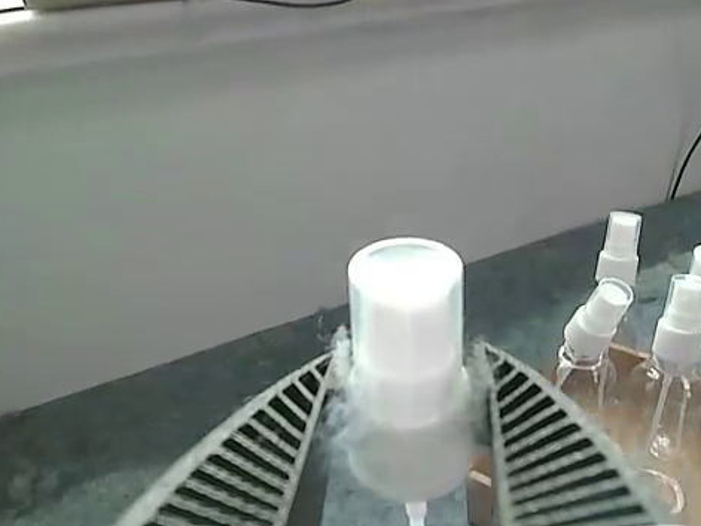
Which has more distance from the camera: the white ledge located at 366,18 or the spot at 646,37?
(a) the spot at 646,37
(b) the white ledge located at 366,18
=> a
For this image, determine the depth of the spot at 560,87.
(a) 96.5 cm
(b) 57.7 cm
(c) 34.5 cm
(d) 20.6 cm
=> b
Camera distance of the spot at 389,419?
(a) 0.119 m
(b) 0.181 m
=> a
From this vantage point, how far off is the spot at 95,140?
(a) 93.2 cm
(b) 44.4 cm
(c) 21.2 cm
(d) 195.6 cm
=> b
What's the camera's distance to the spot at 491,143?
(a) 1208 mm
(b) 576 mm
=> b
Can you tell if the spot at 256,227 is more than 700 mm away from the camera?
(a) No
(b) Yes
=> a
